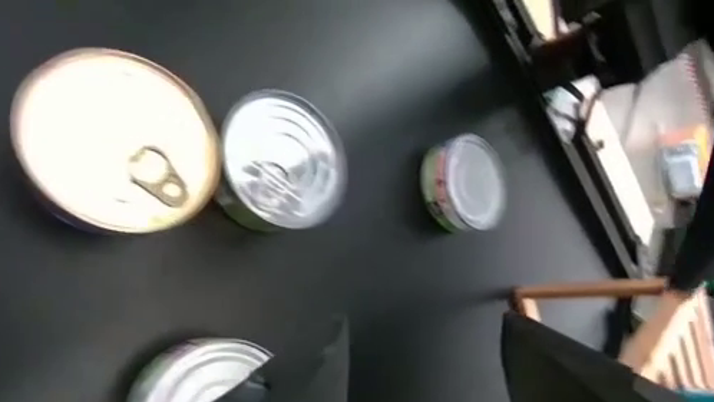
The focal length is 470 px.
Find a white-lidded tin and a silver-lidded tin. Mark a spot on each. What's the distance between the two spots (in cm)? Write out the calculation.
White-lidded tin: pixel (113, 138), depth ≈ 21.6 cm
Silver-lidded tin: pixel (283, 185), depth ≈ 28.7 cm
Difference across the image ≈ 6.7 cm
Depth difference = 28.7 - 21.6 = 7.1 cm
Total distance = √(difference across the image² + depth difference²) = √(6.7² + 7.1²) = 9.8 cm
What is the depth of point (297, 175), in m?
0.29
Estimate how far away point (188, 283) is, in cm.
27.6
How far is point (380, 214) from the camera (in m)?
0.38
